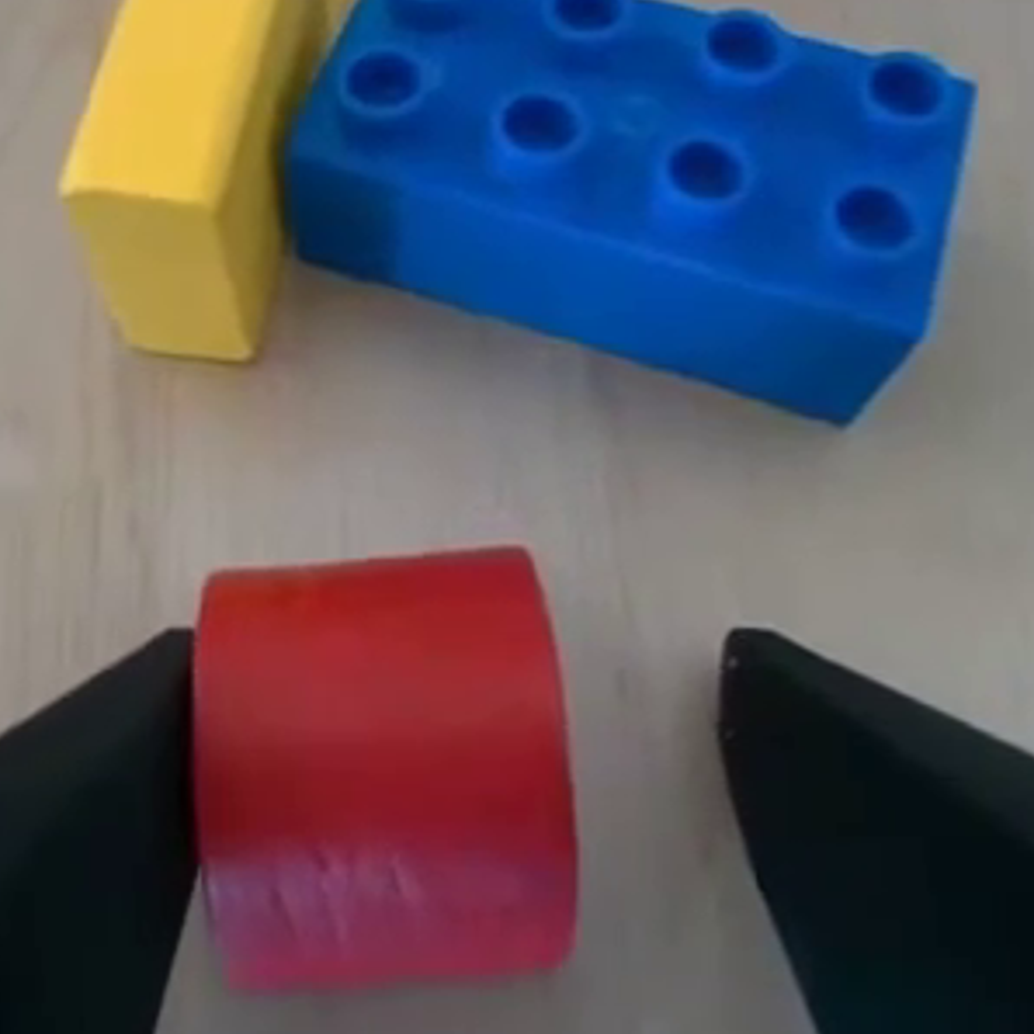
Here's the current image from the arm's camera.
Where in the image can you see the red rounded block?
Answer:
(383, 768)
